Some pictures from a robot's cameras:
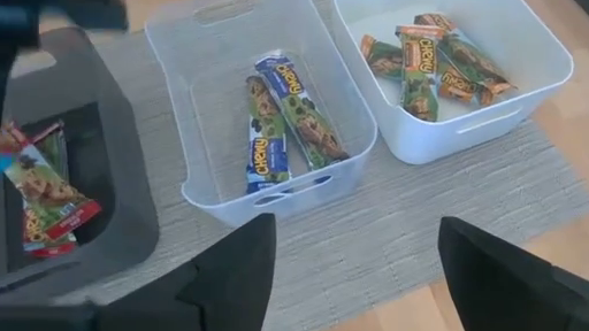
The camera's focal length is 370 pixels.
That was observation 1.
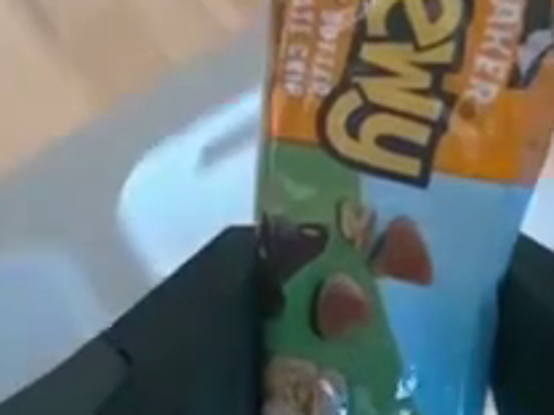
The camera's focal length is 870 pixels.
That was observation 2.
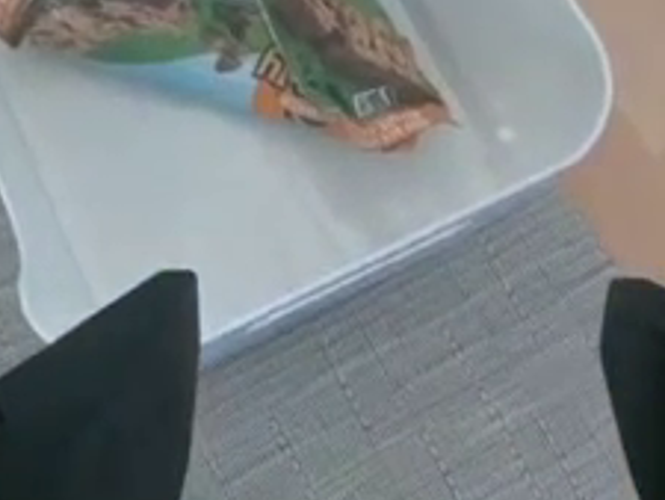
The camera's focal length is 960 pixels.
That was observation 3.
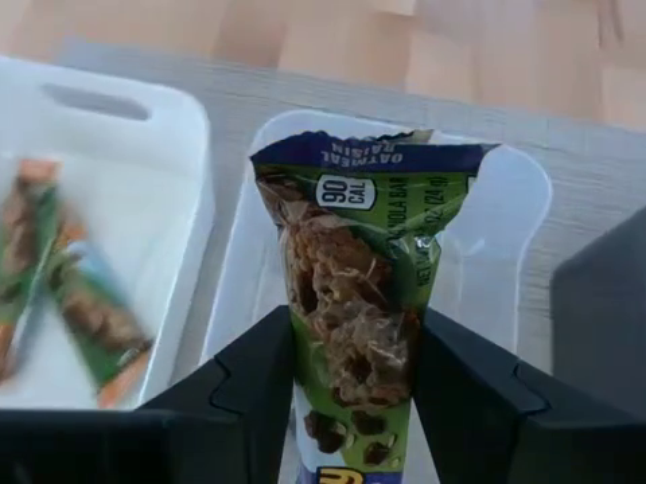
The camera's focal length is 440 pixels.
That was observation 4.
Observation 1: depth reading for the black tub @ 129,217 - 28 cm
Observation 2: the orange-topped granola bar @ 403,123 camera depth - 9 cm
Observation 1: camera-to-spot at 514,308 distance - 7 cm
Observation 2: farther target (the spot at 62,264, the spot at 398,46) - the spot at 62,264
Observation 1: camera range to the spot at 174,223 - 33 cm
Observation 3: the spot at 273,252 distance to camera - 28 cm
